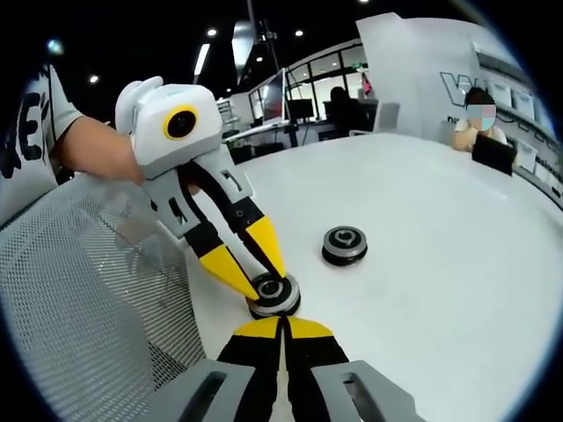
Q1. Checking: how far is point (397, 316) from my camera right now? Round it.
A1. 4in

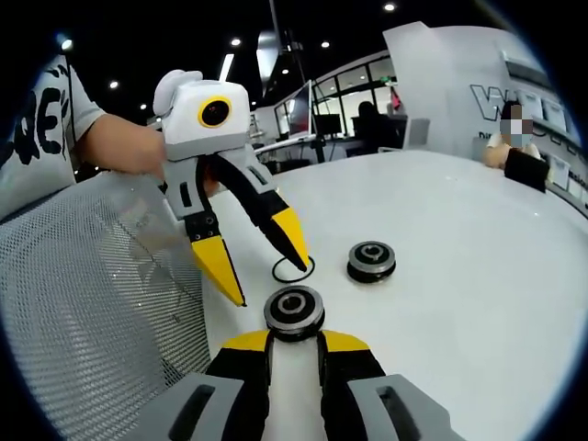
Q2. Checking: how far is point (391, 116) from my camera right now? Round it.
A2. 72in

